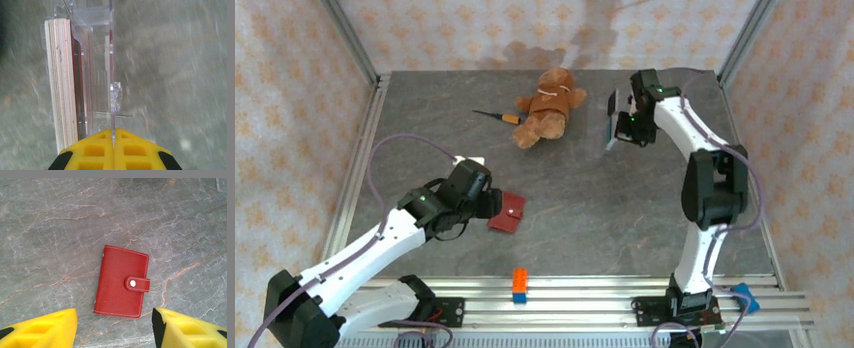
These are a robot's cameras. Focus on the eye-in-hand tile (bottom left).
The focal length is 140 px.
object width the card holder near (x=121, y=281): 8.0 centimetres
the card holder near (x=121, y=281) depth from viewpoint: 21.7 centimetres
